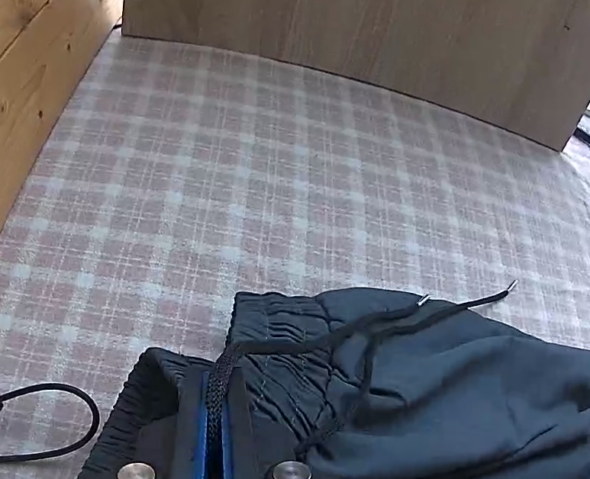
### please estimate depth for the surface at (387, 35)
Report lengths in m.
0.433 meters

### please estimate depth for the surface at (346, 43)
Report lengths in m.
0.445 meters

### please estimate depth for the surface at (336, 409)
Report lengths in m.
0.261 meters

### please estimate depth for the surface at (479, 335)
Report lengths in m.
0.319 meters

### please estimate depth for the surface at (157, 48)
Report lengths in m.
0.433 meters

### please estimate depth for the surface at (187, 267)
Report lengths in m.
0.313 meters

